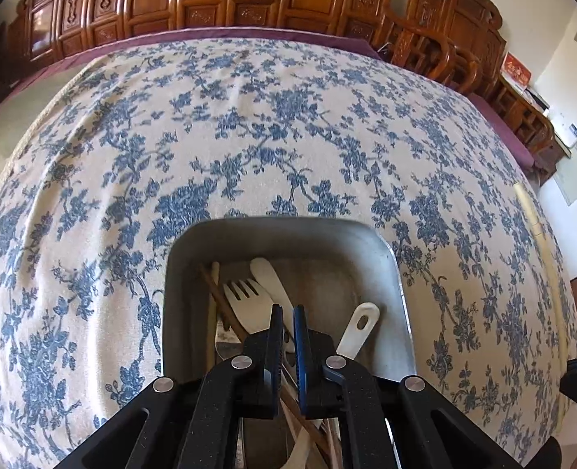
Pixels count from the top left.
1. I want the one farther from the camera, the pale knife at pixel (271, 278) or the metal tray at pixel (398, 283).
pale knife
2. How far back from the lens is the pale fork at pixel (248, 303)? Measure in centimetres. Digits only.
14.1
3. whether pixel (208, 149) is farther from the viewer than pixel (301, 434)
Yep.
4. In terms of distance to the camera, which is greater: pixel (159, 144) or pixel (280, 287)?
pixel (159, 144)
